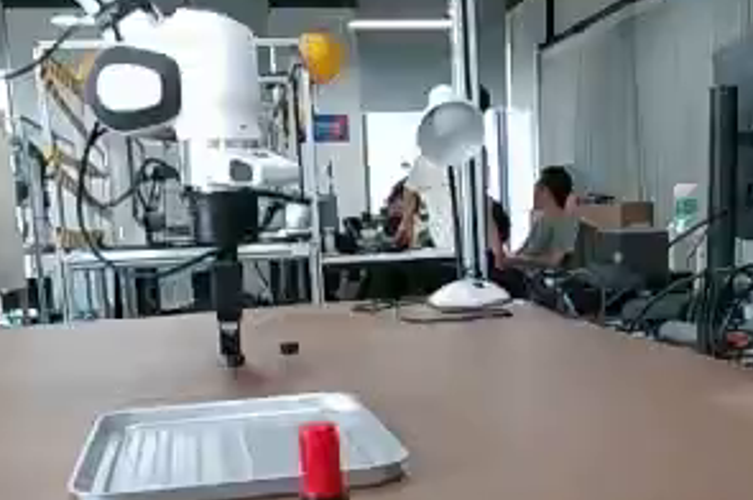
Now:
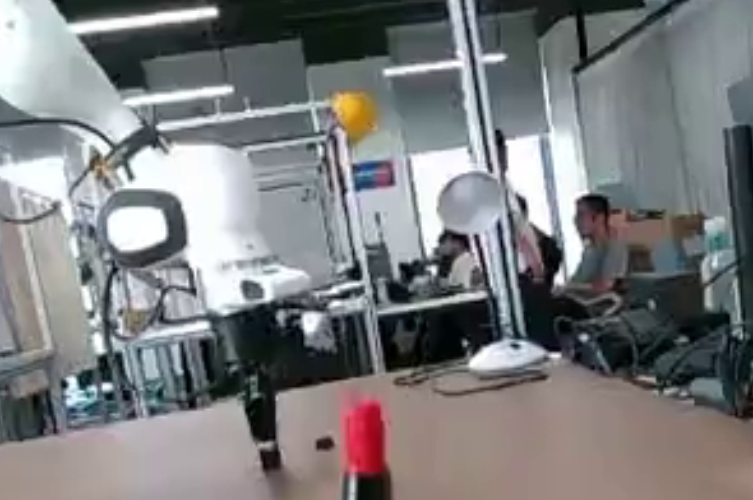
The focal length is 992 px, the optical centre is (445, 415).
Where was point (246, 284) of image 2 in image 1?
[234, 163]
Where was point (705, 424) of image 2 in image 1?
[682, 357]
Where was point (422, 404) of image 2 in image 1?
[384, 329]
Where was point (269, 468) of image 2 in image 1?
[235, 363]
